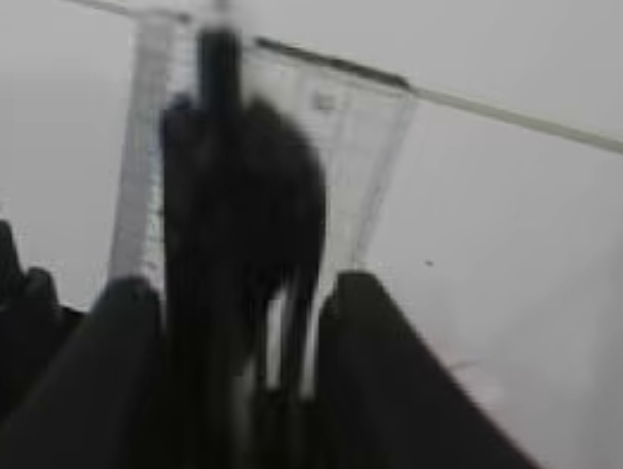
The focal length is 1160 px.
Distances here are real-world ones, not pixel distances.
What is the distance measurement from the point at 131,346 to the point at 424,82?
229 mm

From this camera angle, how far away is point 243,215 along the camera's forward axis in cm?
11.1

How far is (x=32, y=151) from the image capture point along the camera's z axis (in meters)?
0.291

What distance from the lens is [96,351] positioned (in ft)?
0.326

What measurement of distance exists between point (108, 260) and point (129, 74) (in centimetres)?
5.6

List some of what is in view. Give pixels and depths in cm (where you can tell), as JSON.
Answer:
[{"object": "clear ruler", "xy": [362, 165]}, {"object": "dark pen", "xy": [222, 160], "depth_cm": 10.9}]

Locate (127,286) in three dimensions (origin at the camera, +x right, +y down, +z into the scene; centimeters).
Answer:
(-1.7, 0.5, 11.1)

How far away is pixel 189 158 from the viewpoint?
110 mm

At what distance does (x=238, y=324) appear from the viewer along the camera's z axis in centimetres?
11.5

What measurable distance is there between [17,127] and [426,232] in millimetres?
107

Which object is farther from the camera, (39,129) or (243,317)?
(39,129)

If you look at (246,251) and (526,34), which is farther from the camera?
(526,34)

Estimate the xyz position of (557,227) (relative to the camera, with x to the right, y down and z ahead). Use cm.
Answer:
(6.2, -0.2, 30.1)

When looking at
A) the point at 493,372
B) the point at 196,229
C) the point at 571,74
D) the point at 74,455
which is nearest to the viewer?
the point at 74,455

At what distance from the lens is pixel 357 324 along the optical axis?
104mm

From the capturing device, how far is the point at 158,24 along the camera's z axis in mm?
316

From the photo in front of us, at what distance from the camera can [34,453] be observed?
85 millimetres
